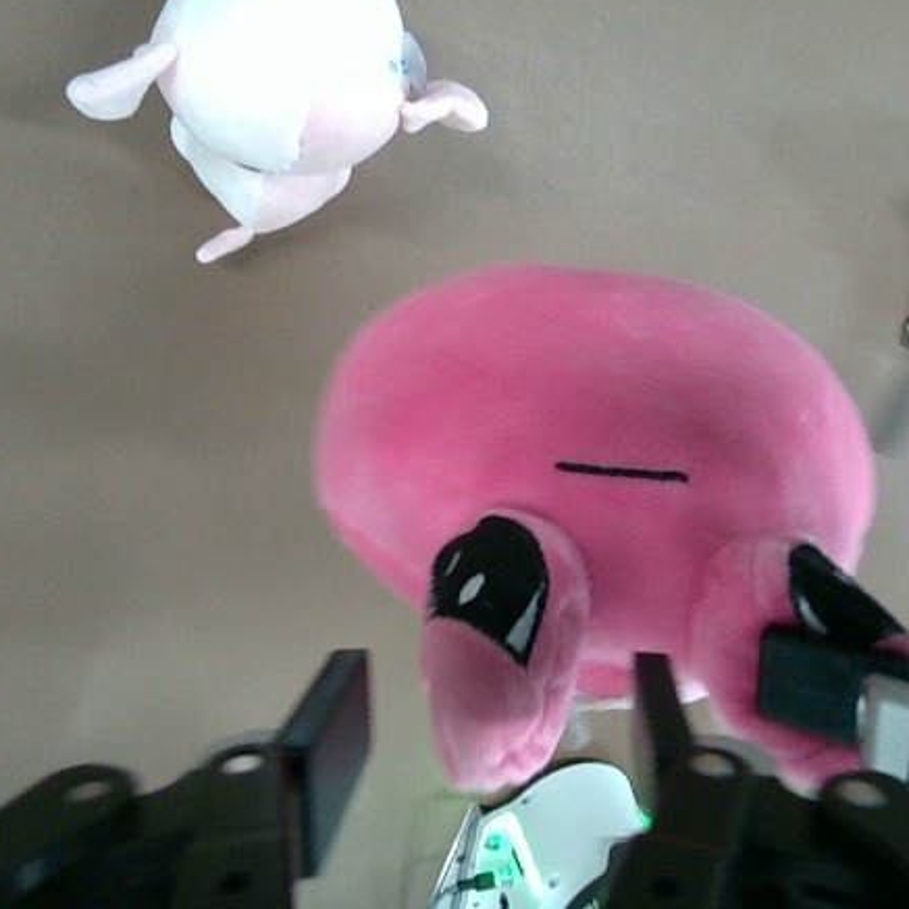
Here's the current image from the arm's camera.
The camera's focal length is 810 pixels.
Operator: How big is the gap between the gripper tips and the small pale pink-and-white plush animal at (281, 57)? Report lengths in cm. A rough figure will do. Just the number.
Robot: 26
Operator: How big is the gap between the gripper tips and the hot-pink plush toy at (581, 462)? Report lengths in cm. A rough figure will do. Just the number.
Robot: 10
